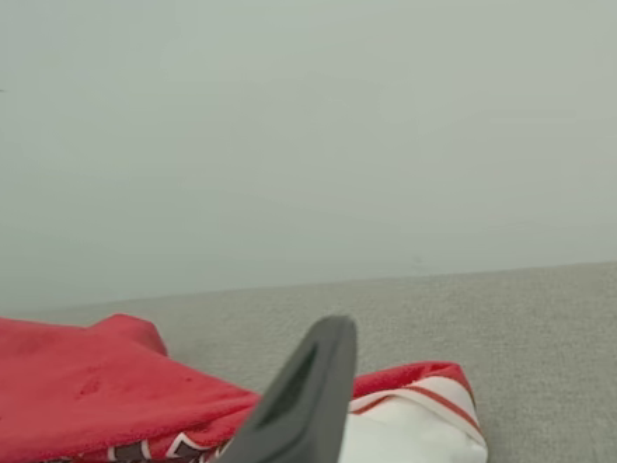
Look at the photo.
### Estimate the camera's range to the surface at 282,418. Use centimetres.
Around 9.0 centimetres.

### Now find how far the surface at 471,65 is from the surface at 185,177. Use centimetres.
Around 30.2 centimetres.

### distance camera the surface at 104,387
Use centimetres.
Around 37.4 centimetres.

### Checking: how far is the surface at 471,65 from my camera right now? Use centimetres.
Around 61.4 centimetres.

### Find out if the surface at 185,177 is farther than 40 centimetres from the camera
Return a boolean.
True

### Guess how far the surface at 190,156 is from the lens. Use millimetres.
Around 723 millimetres.

